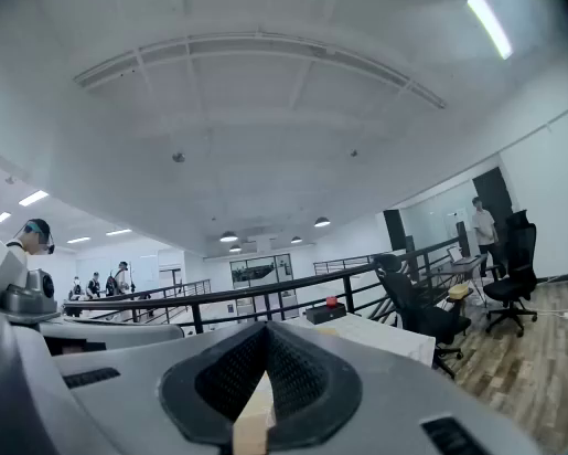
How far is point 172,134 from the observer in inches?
85.51

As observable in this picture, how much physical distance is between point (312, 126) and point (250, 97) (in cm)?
130.5

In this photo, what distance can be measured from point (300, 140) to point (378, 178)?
2.544 m

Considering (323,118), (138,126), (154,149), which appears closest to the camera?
(138,126)

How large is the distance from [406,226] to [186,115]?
694.2 centimetres

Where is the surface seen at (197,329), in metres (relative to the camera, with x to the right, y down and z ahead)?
(-0.706, 0.849, 1.126)

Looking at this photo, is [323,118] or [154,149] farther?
[323,118]

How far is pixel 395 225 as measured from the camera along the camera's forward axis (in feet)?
17.261

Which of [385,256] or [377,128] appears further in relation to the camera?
[377,128]

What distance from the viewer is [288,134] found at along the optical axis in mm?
3026

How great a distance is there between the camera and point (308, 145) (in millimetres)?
3417

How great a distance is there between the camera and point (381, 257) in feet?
3.957

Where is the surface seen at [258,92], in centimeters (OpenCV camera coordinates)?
(-33.0, -202.0, 210.8)

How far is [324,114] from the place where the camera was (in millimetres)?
2739

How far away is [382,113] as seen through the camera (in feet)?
9.165

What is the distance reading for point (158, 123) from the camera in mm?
1892

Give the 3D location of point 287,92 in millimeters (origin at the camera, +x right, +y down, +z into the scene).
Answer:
(93, -2087, 2216)

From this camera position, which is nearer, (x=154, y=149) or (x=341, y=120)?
(x=154, y=149)

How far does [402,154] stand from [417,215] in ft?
8.503

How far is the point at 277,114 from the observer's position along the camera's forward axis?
2.568 meters

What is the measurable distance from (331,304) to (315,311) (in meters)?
0.140

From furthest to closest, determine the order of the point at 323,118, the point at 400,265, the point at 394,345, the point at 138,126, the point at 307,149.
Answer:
the point at 307,149
the point at 323,118
the point at 138,126
the point at 400,265
the point at 394,345

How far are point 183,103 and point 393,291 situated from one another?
3.302 meters
